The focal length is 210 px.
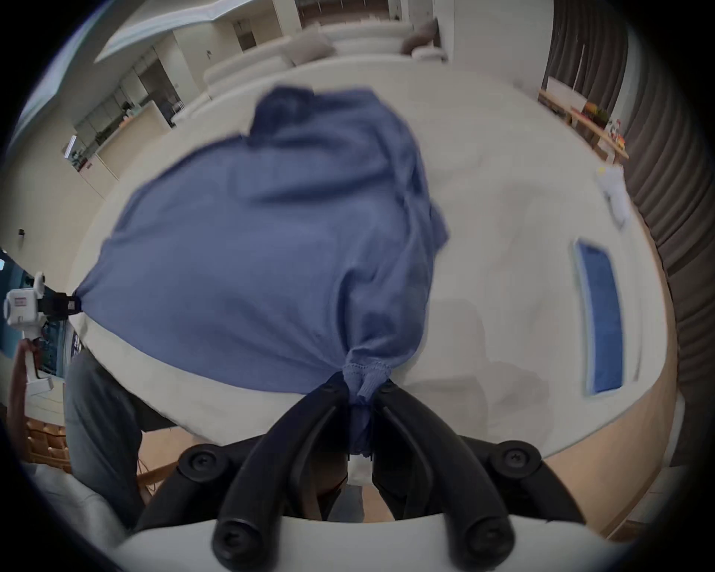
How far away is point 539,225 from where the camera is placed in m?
0.164
